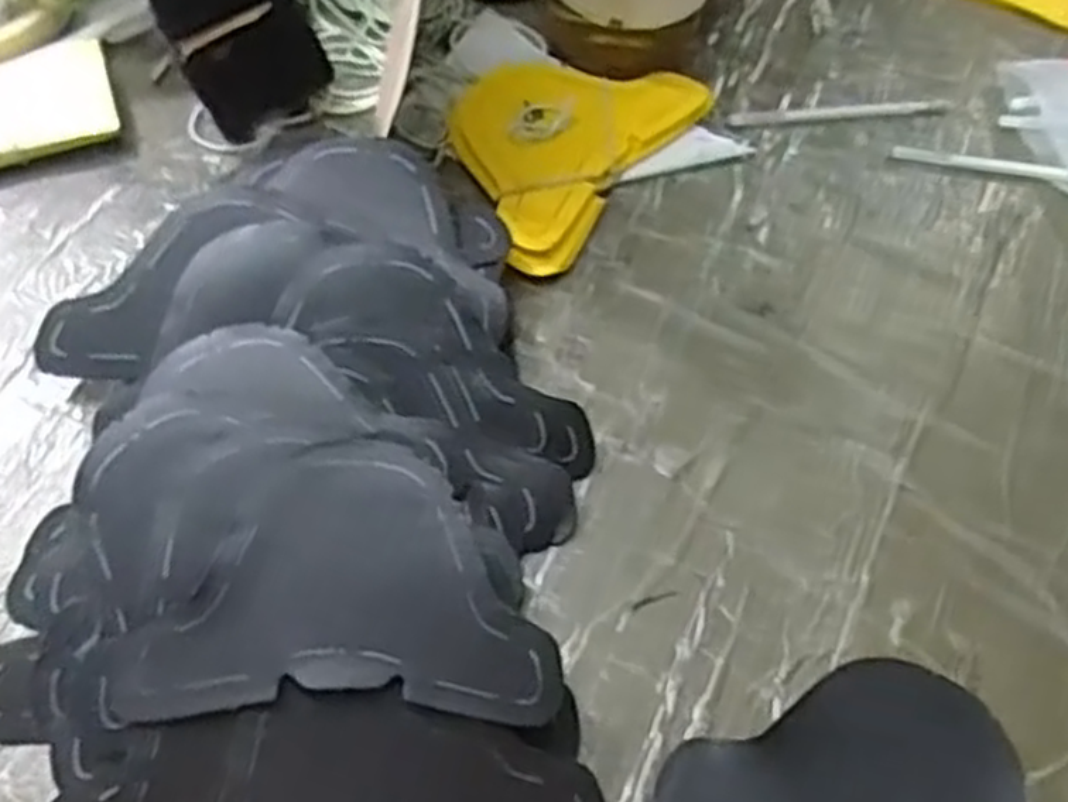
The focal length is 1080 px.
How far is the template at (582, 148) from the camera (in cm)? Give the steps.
Edge pixels: (450, 109), (711, 108)
Physical size ≈ 12.1 cm
Size in the image = √((711 - 450)² + (109 - 108)²) = 261 px
Distance from the camera = focal length · physical size / size in the image = 1080 · 12.1 / 261 = 50.1 cm
